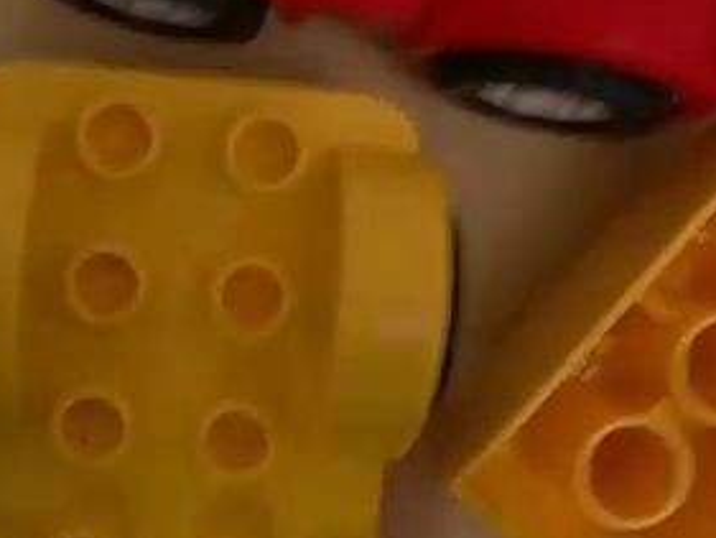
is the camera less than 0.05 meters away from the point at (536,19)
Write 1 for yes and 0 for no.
0
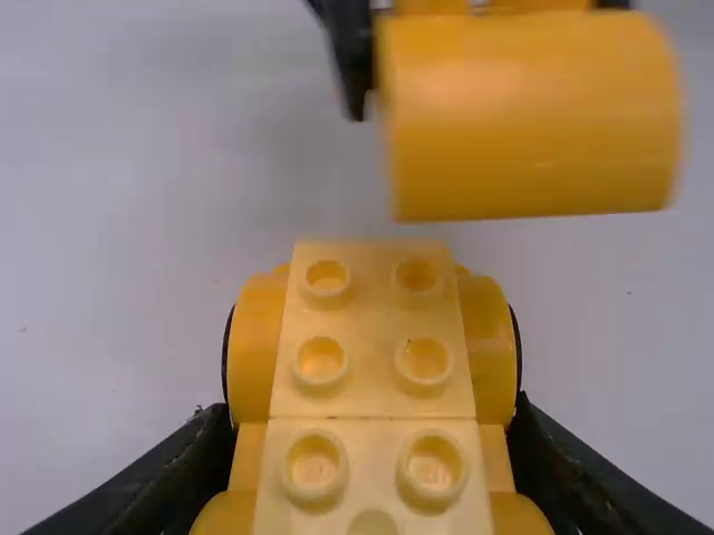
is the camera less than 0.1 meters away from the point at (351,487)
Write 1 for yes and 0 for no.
1
